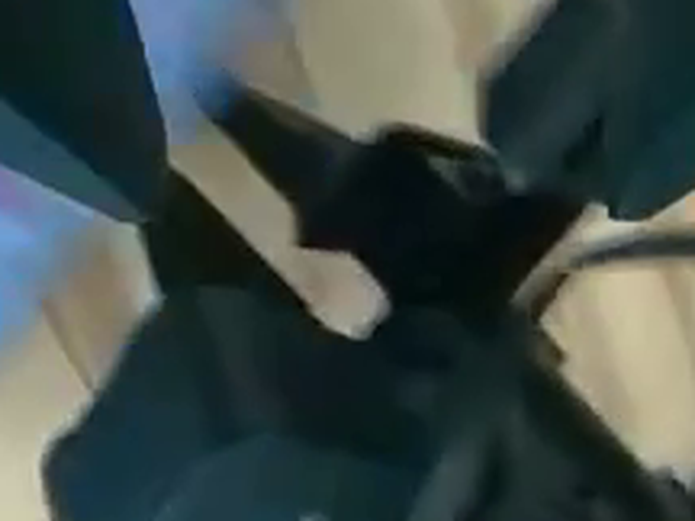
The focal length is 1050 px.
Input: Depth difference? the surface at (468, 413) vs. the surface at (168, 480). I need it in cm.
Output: 2.4
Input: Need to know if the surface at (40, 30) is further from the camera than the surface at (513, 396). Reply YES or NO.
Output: NO.
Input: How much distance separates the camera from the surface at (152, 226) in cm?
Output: 24.8
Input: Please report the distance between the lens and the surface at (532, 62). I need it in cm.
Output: 17.1
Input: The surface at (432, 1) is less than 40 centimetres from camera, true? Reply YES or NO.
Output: YES.
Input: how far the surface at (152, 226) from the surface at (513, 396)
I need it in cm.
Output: 10.9
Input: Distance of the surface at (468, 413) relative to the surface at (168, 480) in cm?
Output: 5.1
